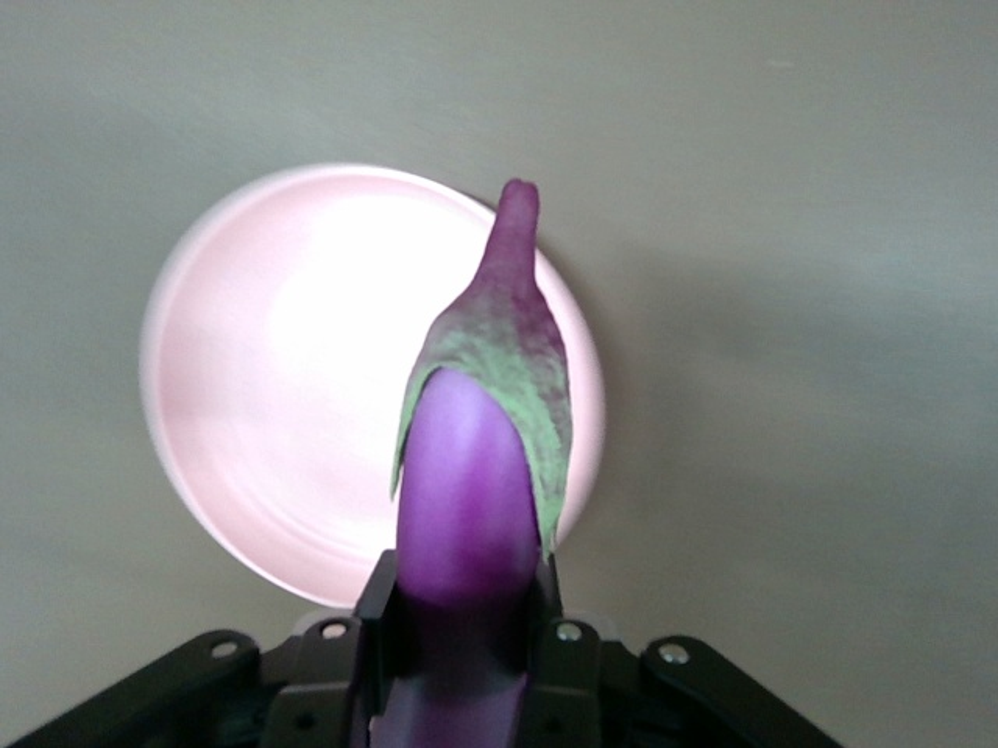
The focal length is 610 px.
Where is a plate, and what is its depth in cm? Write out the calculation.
Pixel: (297, 303)
Edge pixels: (232, 552), (350, 166)
Span in pixels = sqrt((350 - 232)**2 + (552 - 166)**2) = 404 px
Physical span ~ 18.2 cm
Distance from the camera = focal length * physical span / span in pixels = 610 * 18.2 / 404 = 27.5 cm
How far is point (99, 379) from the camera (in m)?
0.298
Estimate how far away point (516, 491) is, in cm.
11.5
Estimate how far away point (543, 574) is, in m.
0.145
